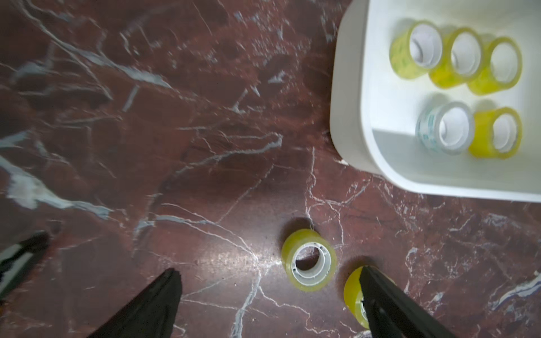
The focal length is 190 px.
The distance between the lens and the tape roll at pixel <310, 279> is 16.6cm.
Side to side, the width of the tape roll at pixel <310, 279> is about 4.3cm.
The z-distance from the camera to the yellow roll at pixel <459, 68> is 18.1cm.
